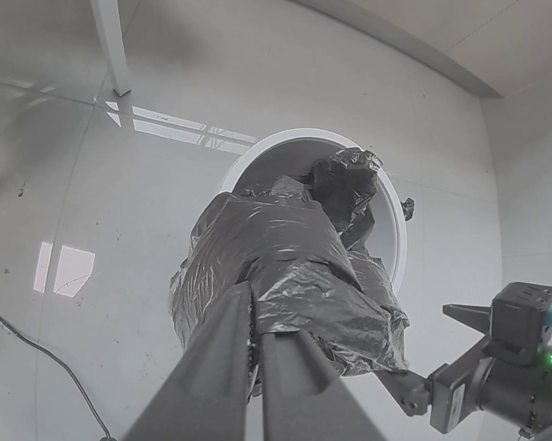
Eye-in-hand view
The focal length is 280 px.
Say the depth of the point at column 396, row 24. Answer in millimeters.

I'd say 593 millimeters.

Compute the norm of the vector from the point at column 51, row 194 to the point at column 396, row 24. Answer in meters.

Close to 0.890 meters.

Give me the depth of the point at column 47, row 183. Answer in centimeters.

36.8 centimeters.

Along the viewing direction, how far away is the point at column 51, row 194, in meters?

Close to 0.371 meters.

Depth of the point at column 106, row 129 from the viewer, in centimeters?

That's 41.2 centimeters.

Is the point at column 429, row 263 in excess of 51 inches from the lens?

No

